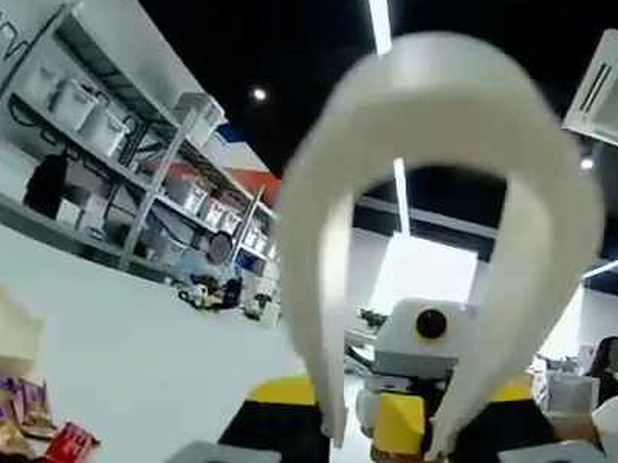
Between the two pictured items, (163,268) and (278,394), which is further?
(163,268)

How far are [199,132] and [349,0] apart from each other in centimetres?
167.0

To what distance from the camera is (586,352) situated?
365.5 centimetres

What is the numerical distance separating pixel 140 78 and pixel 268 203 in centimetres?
288.5

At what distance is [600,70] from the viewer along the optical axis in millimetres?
1145

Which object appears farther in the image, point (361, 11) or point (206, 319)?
point (361, 11)

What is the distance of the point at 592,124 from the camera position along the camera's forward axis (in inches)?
58.69

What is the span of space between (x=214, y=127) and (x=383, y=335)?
9.894ft

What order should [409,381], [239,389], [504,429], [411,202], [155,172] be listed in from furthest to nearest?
[411,202]
[155,172]
[239,389]
[409,381]
[504,429]

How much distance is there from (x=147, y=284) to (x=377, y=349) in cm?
124.1

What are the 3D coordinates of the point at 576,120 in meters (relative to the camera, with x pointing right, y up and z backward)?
(1.741, 0.774, -1.553)

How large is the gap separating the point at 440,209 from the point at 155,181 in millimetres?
4177

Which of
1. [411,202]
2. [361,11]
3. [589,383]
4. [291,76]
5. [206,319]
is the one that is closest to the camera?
[206,319]

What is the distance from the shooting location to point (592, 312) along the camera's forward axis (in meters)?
4.20

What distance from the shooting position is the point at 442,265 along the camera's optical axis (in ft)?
17.81

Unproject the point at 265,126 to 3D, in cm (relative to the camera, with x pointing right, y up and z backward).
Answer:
(-61.4, 136.5, -416.3)

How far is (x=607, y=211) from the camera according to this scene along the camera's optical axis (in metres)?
2.78

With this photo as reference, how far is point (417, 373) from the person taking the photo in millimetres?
206

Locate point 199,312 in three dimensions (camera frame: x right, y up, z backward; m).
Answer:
(-0.424, -0.294, -1.162)

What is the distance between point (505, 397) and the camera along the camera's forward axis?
6.9cm

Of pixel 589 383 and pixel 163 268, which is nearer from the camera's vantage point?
pixel 589 383

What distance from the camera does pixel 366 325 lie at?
391.3 cm

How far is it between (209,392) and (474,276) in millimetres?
5676
